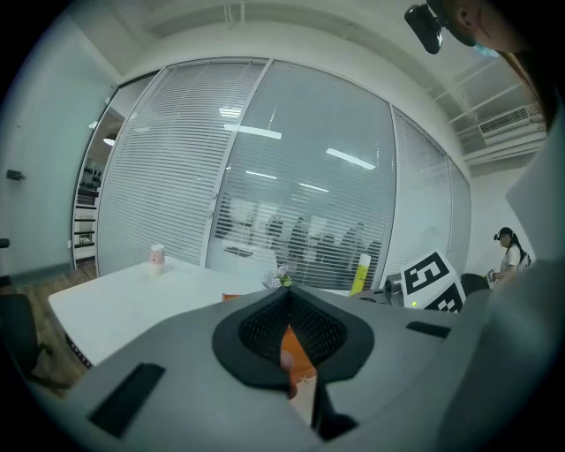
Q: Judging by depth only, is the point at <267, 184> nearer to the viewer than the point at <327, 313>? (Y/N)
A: N
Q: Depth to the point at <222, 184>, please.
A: around 63.3 cm
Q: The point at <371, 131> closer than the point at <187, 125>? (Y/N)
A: N
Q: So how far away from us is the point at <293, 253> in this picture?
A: around 68.1 cm
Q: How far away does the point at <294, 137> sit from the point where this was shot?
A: around 67.6 cm
